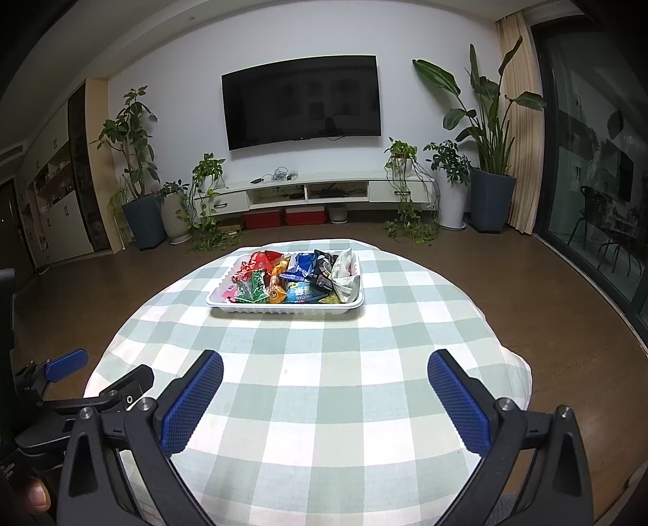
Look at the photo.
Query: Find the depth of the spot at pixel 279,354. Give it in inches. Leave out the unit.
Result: 13.2
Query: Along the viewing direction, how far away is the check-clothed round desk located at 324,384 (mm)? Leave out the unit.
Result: 290
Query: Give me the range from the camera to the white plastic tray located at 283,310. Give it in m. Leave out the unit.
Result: 0.399
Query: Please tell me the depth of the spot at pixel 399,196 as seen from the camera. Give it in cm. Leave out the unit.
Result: 176.7
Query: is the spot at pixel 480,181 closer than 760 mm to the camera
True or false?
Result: false
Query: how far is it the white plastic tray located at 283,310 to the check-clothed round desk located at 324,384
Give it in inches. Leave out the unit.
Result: 5.9
